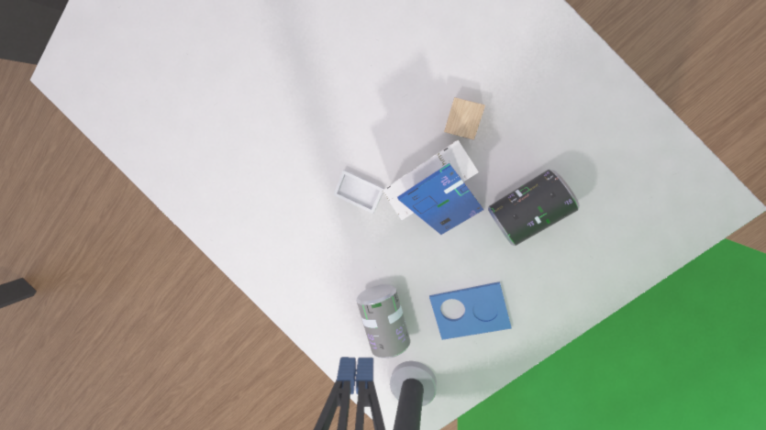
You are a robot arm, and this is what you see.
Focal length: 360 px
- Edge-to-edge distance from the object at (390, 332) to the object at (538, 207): 20.5 cm
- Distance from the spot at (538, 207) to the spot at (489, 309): 21.5 cm
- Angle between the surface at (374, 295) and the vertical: 1 degree
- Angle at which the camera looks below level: 74 degrees
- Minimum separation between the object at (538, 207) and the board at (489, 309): 8.3 cm
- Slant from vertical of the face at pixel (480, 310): 90 degrees
